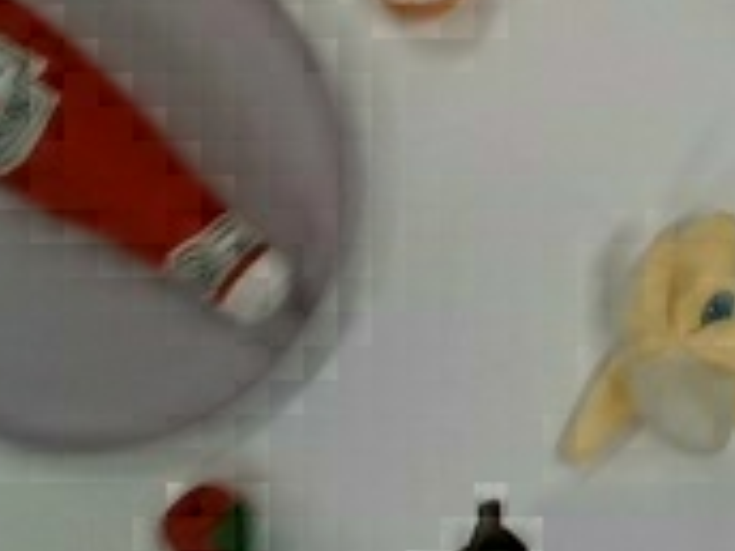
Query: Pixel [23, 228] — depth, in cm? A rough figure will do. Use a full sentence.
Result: The camera is separated from pixel [23, 228] by 58 centimeters.
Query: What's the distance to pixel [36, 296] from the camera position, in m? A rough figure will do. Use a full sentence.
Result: Pixel [36, 296] lies at roughly 0.58 meters from the camera.
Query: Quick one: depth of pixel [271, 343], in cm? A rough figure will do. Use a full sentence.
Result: The range from the camera to pixel [271, 343] is 59 centimeters.
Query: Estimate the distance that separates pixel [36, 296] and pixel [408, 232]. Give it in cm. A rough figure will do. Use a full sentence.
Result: A straight line from pixel [36, 296] to pixel [408, 232] would be 16 centimeters long.
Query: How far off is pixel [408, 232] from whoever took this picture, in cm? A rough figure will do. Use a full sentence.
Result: Pixel [408, 232] lies at roughly 59 centimeters from the camera.
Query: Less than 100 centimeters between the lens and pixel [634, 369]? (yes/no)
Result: yes
